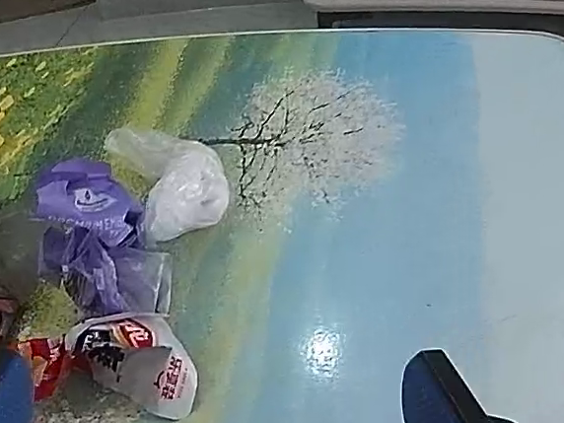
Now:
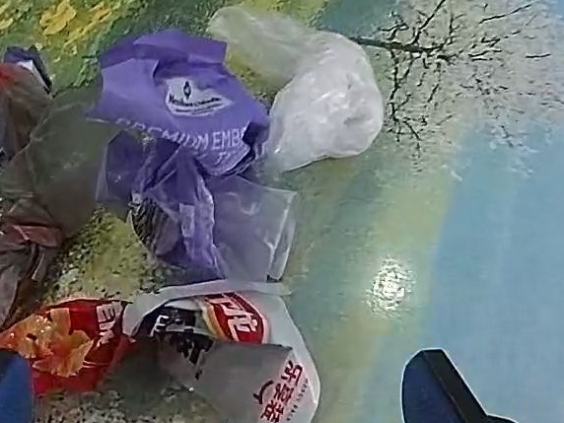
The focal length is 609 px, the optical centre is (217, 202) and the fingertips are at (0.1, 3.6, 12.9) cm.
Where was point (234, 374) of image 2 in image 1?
[140, 374]
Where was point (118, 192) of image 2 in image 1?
[52, 267]
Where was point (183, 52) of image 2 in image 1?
[83, 173]
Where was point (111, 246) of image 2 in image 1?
[52, 308]
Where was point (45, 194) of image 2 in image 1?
[2, 277]
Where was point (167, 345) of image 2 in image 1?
[95, 362]
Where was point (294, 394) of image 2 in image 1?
[179, 379]
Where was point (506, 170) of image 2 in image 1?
[324, 220]
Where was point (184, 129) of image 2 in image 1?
[89, 219]
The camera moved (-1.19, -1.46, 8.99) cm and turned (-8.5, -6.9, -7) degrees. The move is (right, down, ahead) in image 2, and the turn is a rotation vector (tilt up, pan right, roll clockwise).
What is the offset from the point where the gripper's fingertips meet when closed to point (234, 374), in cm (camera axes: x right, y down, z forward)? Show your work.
Same point in image 1: (140, 374)
Lens distortion: small
With the camera's turn undone = (140, 374) rotated by (8.5, 6.9, 7) degrees = (201, 273)
Shift in y = 273 - 374 = -101 px
Pixels from centre = 273 - 202 = 71 px
Depth = (focal length * move down - pixels from centre * move ahead) / shift = (609 * (-1.46) - 71 * 8.99) / (-101) = (-889.14 - 638.29) / (-101) = -1527.43 / (-101) = 15.1 cm
Right of the camera = (x - centre x) * depth / focal length = (234 - 217) * 15.1 / 609 = 0.4 cm
Down from the camera = (y - centre y) * depth / focal length = (374 - 202) * 15.1 / 609 = 4.3 cm
Offset = (right, down, depth) - fingertips = (0.4, 4.3, 15.1) - (0.1, 3.6, 12.9) = (0.3, 0.7, 2.2) cm
Between the fingers? no
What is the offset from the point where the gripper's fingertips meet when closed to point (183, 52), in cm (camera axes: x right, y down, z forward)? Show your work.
Same point in image 1: (83, 173)
Lens distortion: too large to triangulate
Estimated depth ≈ 14.0 cm
Right of the camera = (x - centre x) * depth / focal length = (183 - 217) * 14.0 / 609 = -0.8 cm
Down from the camera = (y - centre y) * depth / focal length = (52 - 202) * 14.0 / 609 = -3.4 cm
Offset = (right, down, depth) - fingertips = (-0.8, -3.4, 14.0) - (0.1, 3.6, 12.9) = (-0.9, -7.0, 1.1) cm
Between the fingers? no
